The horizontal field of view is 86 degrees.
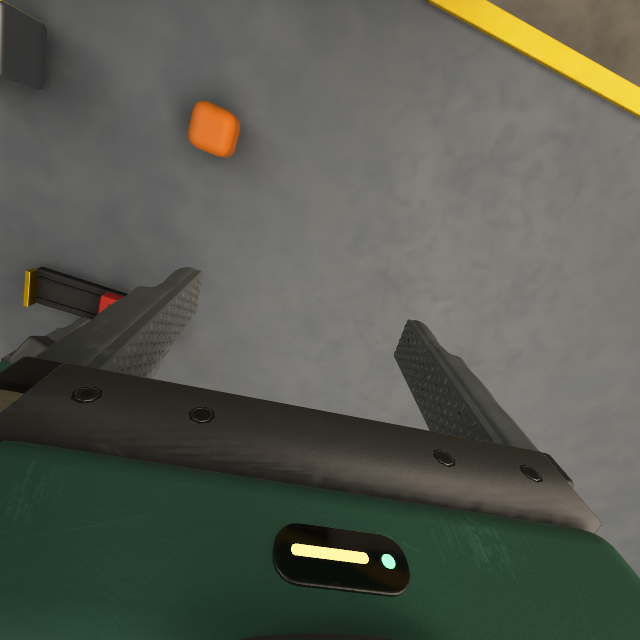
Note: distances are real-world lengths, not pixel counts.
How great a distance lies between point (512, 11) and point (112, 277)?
4.430ft

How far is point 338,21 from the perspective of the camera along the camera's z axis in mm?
350

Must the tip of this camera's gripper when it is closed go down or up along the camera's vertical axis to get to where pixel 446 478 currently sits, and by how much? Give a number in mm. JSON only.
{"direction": "down", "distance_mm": 33}

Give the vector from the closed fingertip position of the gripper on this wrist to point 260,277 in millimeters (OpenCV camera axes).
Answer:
(-70, -54, 267)

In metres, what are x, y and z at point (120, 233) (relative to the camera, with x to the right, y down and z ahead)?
(-0.246, -0.107, 0.424)

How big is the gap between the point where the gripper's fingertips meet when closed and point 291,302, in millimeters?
285

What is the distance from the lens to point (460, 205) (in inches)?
16.79

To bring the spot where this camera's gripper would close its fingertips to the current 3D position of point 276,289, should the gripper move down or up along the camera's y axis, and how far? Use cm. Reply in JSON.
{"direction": "up", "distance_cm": 3.9}

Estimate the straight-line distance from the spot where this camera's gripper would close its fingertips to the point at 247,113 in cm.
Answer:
30.5

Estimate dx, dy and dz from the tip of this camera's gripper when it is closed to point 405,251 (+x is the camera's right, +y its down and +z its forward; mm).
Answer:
(120, -87, 261)

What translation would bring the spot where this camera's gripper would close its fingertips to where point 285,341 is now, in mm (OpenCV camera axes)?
(-41, 33, 306)

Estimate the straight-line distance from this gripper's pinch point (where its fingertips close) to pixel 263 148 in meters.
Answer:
0.289

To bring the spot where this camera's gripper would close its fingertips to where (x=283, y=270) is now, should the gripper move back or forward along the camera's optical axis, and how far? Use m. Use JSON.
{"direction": "forward", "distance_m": 0.265}

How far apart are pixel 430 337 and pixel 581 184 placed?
40.7 cm

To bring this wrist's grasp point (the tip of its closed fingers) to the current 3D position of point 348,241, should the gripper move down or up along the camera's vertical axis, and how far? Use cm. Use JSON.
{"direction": "up", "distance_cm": 9.8}

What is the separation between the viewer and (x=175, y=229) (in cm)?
42.4

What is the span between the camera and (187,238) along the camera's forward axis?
0.429 meters

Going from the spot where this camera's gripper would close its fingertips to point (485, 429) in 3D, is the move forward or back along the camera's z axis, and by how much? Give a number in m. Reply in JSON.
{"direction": "back", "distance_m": 0.078}

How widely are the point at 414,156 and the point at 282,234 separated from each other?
181mm

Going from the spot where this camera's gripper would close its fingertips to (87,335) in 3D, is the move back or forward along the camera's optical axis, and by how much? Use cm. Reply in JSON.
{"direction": "back", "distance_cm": 8.8}
